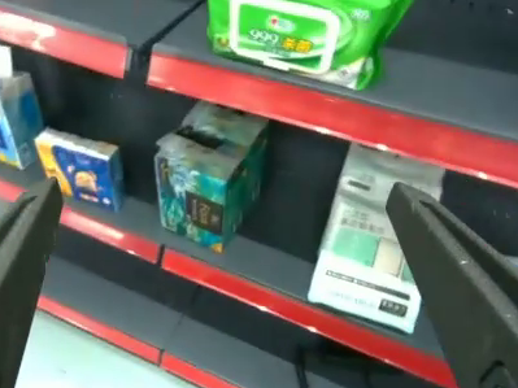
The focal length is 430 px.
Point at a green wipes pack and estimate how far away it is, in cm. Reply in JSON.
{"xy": [304, 24], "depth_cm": 42.4}
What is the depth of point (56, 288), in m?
1.099
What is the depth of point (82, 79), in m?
0.902
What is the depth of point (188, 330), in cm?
104.9
